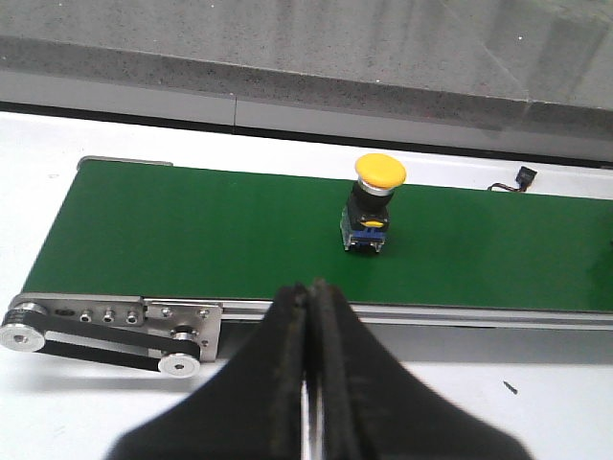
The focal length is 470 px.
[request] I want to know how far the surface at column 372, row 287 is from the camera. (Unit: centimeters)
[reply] 35.4
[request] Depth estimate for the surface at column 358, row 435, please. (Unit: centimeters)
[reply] 6.1
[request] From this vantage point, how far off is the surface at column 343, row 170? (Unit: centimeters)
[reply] 59.0
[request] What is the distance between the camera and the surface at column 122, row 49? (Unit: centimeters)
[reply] 52.8
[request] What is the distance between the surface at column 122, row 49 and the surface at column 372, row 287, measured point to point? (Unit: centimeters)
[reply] 38.9
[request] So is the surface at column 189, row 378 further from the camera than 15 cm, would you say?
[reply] Yes.
